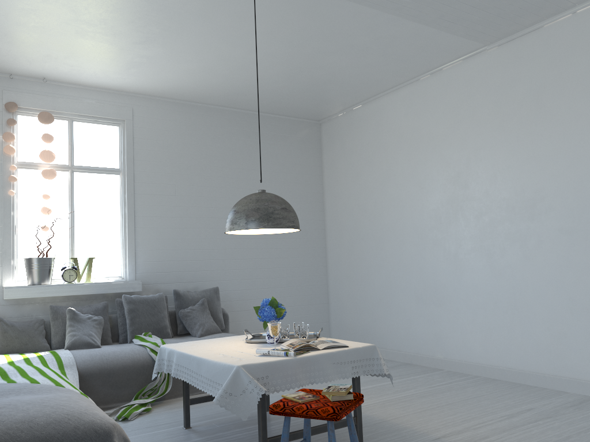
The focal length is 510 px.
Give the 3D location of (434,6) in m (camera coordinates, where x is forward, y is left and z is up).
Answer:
(4.75, -1.30, 2.09)

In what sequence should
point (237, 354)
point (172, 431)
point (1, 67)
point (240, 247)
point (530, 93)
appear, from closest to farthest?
point (237, 354) → point (172, 431) → point (530, 93) → point (1, 67) → point (240, 247)

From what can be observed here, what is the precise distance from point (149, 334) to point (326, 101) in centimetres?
403

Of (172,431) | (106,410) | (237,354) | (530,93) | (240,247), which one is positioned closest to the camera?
(237,354)

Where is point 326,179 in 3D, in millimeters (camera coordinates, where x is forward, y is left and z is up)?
(8216, -514, 821)

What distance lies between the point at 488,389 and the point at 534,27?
370 centimetres

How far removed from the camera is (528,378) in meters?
5.25

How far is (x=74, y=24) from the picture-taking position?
483 cm

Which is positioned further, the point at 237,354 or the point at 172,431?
the point at 172,431

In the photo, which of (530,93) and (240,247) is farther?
(240,247)

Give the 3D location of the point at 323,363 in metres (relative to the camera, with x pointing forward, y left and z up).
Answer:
(3.40, -0.19, -0.89)

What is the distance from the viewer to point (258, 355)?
3493mm

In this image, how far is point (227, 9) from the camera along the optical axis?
15.3ft

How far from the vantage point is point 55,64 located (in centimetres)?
570

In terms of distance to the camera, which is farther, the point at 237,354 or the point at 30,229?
the point at 30,229

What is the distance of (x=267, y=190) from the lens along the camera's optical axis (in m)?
7.73

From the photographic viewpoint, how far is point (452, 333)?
20.0 ft

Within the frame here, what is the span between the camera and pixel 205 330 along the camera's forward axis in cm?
605

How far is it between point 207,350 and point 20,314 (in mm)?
3199

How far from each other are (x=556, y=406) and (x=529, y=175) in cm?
226

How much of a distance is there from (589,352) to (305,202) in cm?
451

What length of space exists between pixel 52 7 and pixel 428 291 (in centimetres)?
507

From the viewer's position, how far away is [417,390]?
5.21m
